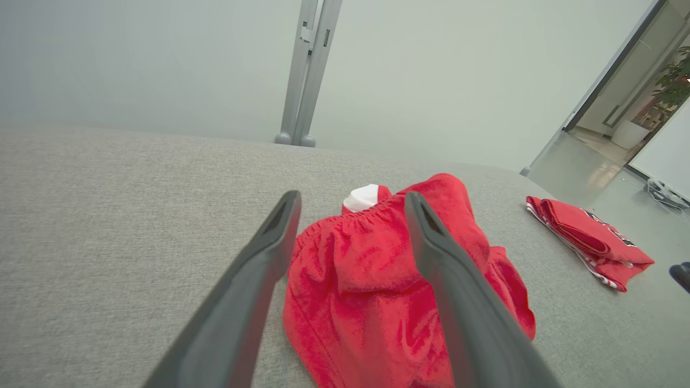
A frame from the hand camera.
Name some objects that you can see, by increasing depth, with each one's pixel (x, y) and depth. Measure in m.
- crumpled red cloth: [359, 311], 0.152 m
- folded red cloth: [606, 252], 0.330 m

